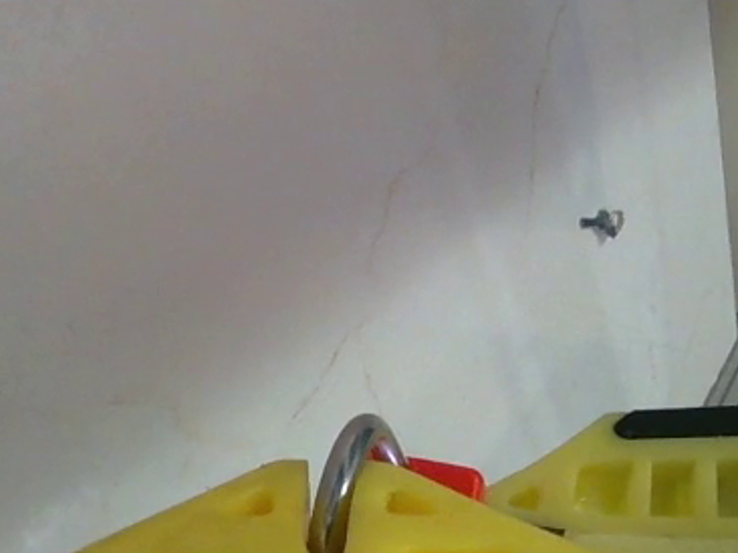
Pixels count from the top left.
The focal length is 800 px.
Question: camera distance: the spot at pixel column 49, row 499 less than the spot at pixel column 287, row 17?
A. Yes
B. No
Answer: A.

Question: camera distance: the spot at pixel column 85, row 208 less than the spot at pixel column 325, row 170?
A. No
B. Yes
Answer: B.

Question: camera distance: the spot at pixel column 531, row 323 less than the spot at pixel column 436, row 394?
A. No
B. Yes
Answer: A.

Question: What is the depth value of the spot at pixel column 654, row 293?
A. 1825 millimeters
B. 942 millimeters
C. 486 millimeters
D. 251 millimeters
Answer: C.

